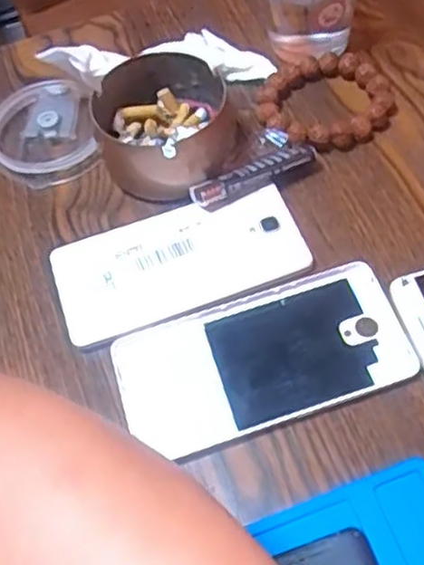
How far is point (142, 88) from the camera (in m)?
0.421
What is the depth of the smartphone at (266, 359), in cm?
37.4
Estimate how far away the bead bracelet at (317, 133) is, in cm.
46.6
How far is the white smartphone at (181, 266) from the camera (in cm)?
40.7
